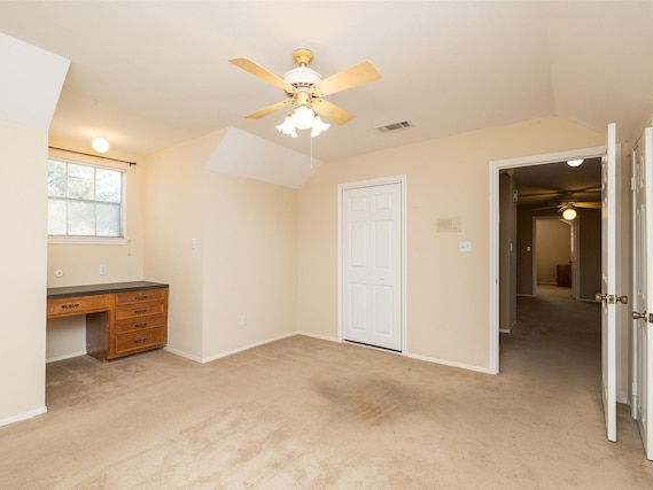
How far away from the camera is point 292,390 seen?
3.05 metres

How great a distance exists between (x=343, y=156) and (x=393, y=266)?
1.61m

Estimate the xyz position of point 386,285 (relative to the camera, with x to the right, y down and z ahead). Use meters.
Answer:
(0.75, 0.51, 4.37)

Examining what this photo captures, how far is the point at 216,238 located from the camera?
12.9 feet

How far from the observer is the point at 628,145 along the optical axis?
2.95 m

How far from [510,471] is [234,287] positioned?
124 inches

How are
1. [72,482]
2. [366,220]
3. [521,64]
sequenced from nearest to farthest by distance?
[72,482]
[521,64]
[366,220]

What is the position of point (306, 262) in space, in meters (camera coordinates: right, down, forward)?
(-0.30, 0.25, 5.07)

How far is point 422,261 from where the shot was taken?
4023mm

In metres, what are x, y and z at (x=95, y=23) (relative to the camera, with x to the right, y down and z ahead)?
(-1.31, -1.26, 1.88)

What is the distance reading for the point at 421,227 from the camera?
404cm

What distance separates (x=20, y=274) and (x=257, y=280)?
248 centimetres

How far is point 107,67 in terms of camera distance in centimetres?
233

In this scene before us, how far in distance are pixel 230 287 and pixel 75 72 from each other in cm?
254

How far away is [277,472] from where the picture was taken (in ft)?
6.32

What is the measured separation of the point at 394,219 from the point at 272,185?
5.64 feet

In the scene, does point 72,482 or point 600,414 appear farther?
point 600,414

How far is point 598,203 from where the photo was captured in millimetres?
8331

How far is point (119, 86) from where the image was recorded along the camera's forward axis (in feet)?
8.51

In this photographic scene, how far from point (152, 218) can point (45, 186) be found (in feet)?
6.23

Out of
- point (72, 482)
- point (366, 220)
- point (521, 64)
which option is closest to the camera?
point (72, 482)

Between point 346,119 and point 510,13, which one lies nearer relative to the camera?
point 510,13

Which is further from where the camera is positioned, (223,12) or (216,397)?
(216,397)
